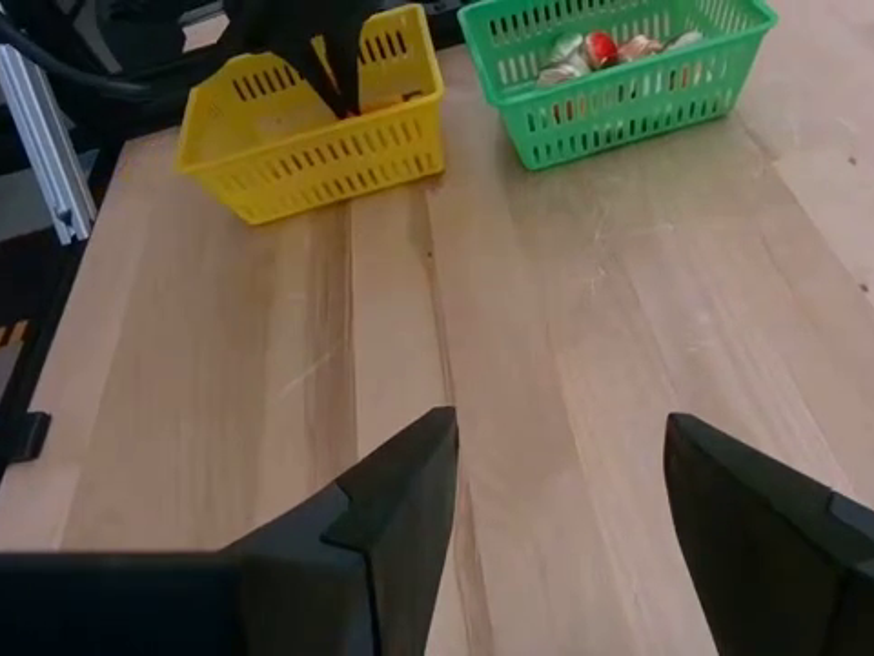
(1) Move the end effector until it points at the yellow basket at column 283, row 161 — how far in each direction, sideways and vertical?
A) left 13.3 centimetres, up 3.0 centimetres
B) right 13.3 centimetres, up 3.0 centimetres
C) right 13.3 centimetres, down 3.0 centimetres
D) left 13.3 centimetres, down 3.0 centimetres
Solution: A)
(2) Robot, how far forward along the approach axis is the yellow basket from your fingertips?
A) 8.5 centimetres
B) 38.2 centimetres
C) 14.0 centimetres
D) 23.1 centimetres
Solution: D)
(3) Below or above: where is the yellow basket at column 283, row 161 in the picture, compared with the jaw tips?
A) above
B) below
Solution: A)
